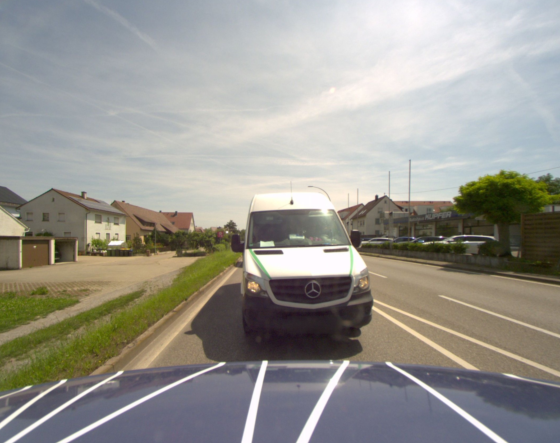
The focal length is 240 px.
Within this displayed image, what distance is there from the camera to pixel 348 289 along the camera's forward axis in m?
3.16

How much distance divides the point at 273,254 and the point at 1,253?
24.8m

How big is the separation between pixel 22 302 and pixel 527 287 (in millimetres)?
16018

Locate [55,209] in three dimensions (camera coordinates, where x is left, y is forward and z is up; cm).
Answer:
(3147, 3184, 161)

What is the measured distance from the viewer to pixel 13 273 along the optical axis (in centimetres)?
1560

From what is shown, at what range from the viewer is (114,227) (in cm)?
3911

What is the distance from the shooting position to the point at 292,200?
5206 millimetres

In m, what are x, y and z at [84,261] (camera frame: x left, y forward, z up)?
(21.84, 25.13, -4.41)

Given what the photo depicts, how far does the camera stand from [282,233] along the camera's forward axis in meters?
5.31

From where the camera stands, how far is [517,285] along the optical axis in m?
8.03

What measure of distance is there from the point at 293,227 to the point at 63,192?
4201 cm

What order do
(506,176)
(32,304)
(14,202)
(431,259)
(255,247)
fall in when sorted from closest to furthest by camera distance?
(255,247) → (32,304) → (506,176) → (431,259) → (14,202)

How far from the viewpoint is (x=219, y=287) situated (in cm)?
816

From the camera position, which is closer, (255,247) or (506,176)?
(255,247)

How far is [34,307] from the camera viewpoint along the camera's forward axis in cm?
669

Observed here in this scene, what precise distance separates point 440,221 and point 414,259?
1944 cm

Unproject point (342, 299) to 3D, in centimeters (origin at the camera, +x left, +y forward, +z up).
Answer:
(-79, 314, -102)

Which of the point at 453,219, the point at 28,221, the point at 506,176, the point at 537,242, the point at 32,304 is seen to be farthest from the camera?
the point at 28,221

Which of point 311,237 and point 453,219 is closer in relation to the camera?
point 311,237

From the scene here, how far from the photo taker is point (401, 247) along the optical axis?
18.4m

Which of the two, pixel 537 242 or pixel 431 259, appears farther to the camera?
pixel 431 259

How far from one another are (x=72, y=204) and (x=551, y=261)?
4513 cm

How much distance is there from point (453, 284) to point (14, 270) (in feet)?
90.1
